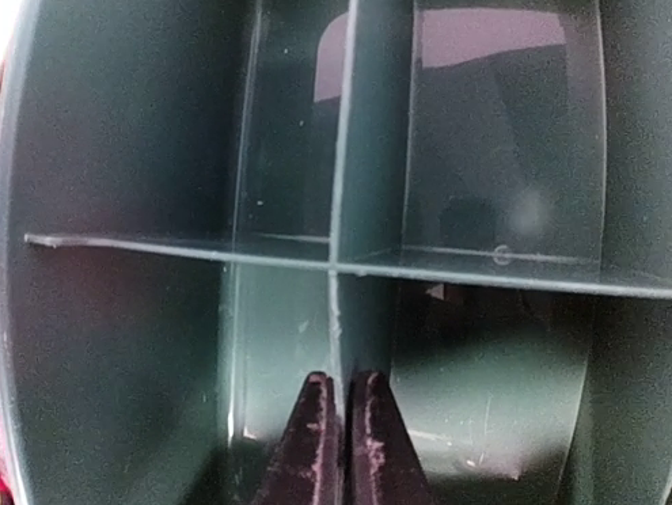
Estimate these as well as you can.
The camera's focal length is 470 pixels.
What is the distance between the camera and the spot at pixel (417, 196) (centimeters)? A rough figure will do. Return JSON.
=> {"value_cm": 13}
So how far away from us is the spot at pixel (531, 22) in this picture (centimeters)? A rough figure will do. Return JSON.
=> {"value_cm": 12}
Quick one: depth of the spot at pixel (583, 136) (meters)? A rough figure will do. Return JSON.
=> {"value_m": 0.12}
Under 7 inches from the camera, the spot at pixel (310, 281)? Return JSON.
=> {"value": true}
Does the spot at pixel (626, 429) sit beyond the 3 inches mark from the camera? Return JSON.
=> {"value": true}
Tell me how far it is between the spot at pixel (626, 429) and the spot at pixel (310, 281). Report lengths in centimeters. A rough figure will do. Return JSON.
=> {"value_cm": 10}
